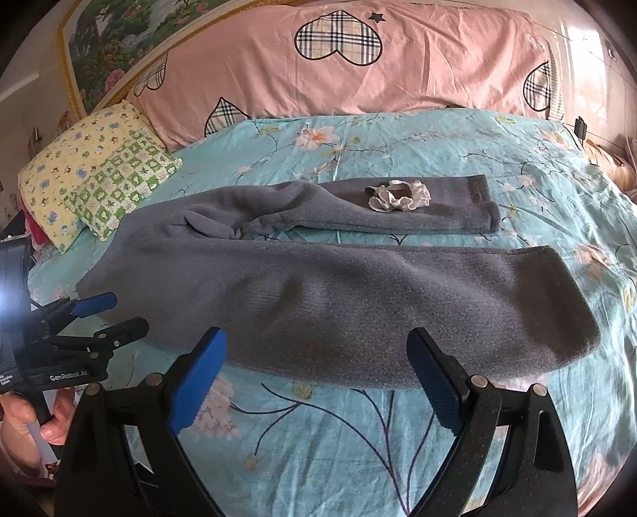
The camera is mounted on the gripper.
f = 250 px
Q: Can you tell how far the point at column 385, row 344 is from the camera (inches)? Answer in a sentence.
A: Relative to the camera, the point at column 385, row 344 sits at a depth of 5.3 in.
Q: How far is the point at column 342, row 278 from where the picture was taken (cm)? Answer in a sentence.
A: From where the picture was taken, the point at column 342, row 278 is about 18.1 cm away.
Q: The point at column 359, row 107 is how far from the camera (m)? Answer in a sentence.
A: Along the camera's viewing axis, the point at column 359, row 107 is 0.518 m out.
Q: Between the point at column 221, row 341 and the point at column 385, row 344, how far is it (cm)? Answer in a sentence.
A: The real-world distance between the point at column 385, row 344 and the point at column 221, row 341 is approximately 9.1 cm.
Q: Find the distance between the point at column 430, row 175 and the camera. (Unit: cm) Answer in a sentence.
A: The depth of the point at column 430, row 175 is 28.4 cm.
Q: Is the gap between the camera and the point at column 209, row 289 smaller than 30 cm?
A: Yes.
